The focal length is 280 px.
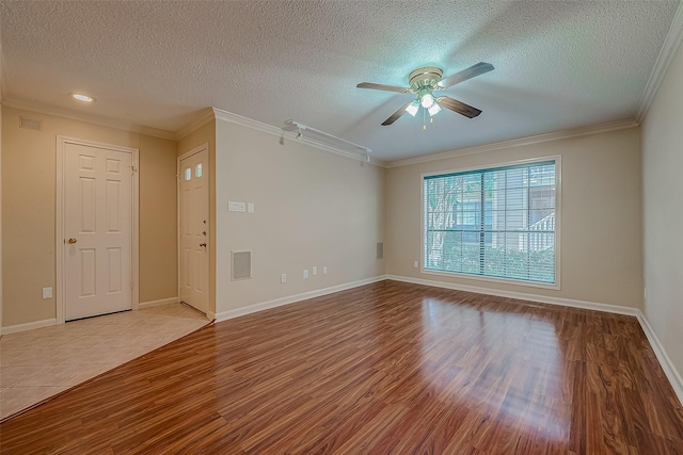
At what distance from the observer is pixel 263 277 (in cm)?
390

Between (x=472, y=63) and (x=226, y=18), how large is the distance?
6.35 feet

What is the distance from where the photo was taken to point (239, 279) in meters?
3.64

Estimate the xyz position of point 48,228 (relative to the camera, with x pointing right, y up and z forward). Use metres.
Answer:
(-3.37, -0.01, 3.25)

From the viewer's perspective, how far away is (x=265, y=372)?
224cm

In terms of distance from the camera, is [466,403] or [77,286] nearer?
[466,403]

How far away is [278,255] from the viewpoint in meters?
4.09

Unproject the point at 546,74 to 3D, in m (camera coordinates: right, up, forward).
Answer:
(1.85, 1.38, 2.54)

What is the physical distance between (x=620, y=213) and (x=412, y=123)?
296 cm

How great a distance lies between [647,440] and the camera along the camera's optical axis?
153 centimetres

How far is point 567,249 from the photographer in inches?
161

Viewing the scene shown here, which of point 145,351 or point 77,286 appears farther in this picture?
point 77,286

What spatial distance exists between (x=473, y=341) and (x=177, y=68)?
375cm

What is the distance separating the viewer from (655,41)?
6.79ft

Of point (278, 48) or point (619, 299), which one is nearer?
point (278, 48)

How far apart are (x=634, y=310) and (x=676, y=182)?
7.92 feet

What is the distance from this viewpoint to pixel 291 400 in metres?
1.89

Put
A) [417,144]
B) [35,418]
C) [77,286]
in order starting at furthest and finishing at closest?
[417,144], [77,286], [35,418]

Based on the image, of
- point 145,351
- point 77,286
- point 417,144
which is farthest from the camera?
point 417,144

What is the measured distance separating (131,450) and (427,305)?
352 centimetres

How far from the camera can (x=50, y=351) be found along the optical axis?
103 inches

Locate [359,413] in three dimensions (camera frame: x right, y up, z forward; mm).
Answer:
(109, -1155, 1751)

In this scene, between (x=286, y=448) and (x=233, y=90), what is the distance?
3007mm
